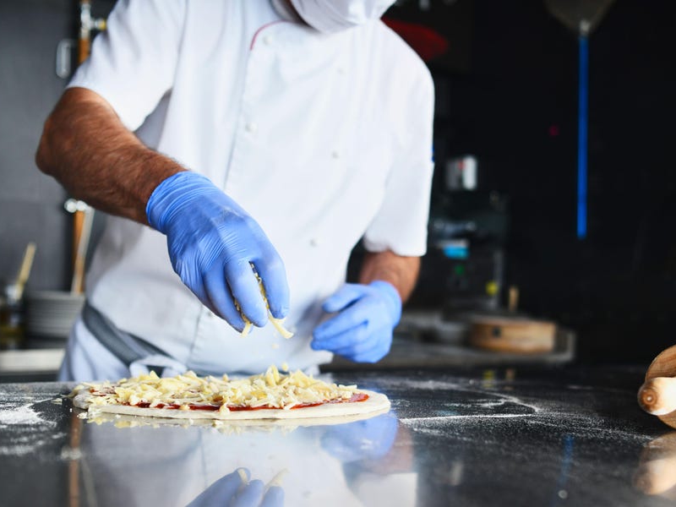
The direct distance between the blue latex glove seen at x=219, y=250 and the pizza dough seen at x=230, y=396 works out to 15 cm.
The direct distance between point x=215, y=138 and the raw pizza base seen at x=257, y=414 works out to 44 cm.
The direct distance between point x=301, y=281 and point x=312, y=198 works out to 10 cm.
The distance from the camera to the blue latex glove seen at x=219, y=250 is 115 cm.
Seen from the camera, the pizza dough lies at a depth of 108 cm.
